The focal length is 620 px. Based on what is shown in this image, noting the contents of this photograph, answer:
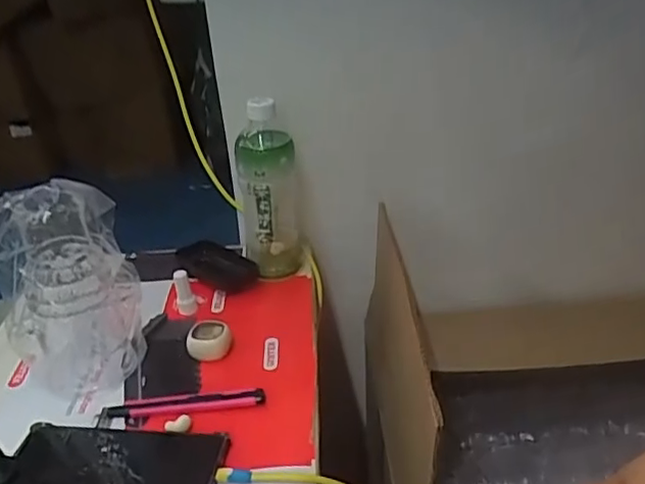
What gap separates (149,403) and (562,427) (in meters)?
0.551

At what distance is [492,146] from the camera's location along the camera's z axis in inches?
23.62

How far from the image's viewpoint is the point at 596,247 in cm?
83.5

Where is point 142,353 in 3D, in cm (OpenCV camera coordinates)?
(-17.6, 11.0, 61.5)

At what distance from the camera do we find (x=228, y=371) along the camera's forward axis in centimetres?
59.5

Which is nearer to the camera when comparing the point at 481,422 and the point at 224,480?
the point at 224,480

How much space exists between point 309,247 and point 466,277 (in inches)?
8.78

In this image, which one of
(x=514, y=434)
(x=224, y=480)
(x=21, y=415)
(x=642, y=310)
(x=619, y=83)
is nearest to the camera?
(x=224, y=480)

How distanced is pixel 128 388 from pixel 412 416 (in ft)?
1.544

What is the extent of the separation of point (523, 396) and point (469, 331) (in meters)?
0.132

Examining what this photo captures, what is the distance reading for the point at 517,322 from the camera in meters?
0.905

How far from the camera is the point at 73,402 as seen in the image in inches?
21.86

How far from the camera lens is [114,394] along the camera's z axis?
56.4cm

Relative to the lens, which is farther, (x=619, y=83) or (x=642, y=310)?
(x=642, y=310)

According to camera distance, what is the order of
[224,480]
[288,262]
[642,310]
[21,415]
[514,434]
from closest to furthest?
[224,480] < [21,415] < [288,262] < [514,434] < [642,310]

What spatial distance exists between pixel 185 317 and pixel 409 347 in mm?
344

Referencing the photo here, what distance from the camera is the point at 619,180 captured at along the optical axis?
73.8 centimetres

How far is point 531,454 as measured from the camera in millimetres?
772

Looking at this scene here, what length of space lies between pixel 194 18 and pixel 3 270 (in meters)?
0.345

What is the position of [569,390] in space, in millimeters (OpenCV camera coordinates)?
(335, 201, 821)

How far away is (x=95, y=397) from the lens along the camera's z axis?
56.5 cm

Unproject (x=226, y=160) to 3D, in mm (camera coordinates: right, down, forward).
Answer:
(-117, -99, 758)

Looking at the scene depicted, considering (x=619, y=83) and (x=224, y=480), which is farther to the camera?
(x=619, y=83)
